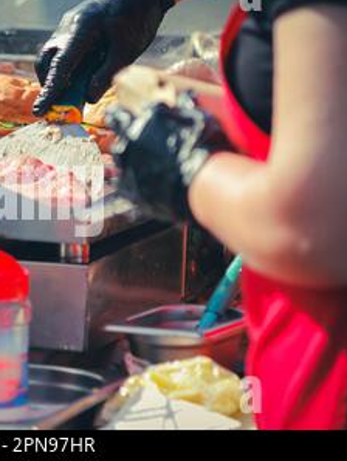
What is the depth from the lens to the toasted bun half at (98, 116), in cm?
296.3
